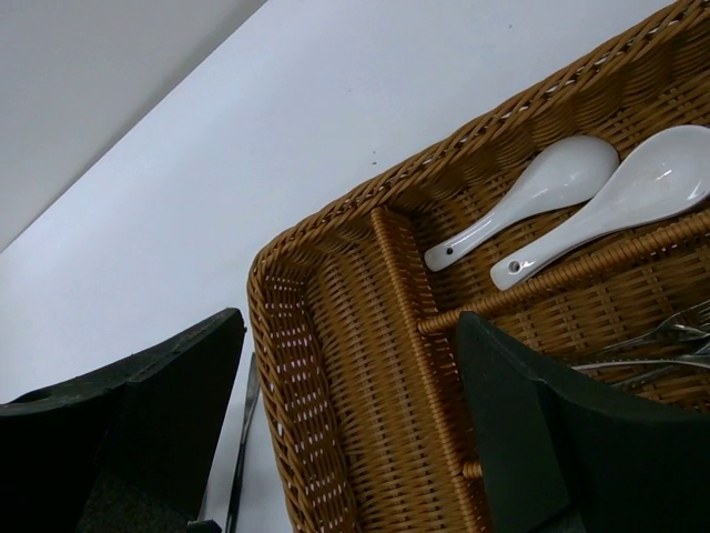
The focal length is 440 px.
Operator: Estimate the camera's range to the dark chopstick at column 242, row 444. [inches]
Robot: 15.9 inches from the camera.
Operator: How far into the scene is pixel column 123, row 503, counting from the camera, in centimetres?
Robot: Looks like 7.9 centimetres.
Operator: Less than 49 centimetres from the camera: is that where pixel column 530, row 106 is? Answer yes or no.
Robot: Yes
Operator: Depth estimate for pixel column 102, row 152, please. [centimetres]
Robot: Around 63.0 centimetres.
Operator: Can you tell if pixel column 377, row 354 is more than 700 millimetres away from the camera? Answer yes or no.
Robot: No
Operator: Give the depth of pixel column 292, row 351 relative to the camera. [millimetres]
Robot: Around 339 millimetres.
